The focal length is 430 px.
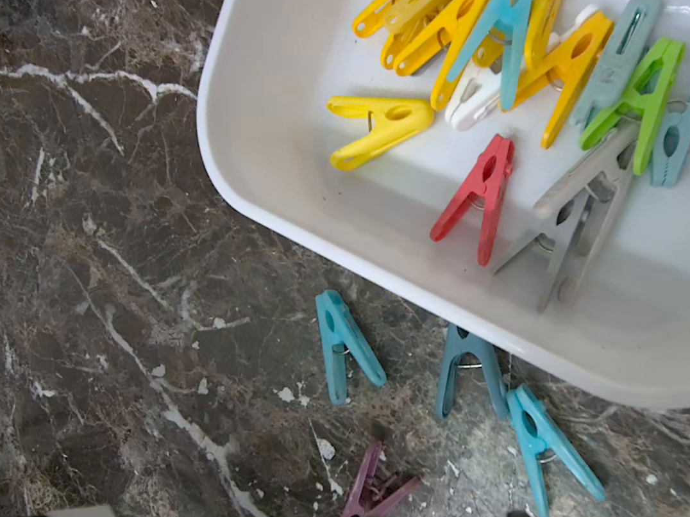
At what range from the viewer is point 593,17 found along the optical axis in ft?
0.58

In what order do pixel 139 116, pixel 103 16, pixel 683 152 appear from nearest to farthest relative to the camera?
1. pixel 683 152
2. pixel 139 116
3. pixel 103 16

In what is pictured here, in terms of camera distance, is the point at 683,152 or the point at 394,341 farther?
the point at 394,341

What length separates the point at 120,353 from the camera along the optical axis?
33.5 cm

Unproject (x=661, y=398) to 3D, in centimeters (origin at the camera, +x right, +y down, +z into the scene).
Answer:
(9.2, 3.8, 10.7)

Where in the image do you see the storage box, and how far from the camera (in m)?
(257,178), 0.221 m

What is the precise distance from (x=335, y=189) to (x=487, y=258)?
9.6cm

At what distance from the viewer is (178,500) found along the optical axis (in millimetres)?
295

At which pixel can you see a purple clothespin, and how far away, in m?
[369,497], 0.219 m

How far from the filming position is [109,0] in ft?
1.22

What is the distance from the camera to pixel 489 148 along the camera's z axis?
7.68 inches

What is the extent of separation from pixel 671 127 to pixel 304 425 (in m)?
0.23

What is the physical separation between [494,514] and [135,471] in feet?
0.80

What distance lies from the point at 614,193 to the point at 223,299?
0.23 meters

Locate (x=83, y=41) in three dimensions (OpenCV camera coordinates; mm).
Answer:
(-183, -146, 382)

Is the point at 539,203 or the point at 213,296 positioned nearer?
the point at 539,203

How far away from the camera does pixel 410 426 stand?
216mm

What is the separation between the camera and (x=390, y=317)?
22.9 centimetres

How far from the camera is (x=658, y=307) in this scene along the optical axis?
158mm
